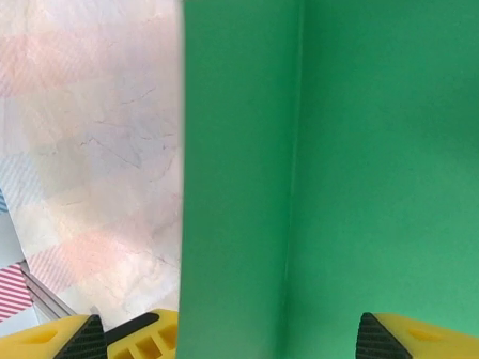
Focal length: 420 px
the green paper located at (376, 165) left/right from fingers: 0.050 m to the right.
Cam-frame gripper up/down to face the green paper: Up.
forward distance from the fingertips along the tool axis to the green paper: 0.062 m.
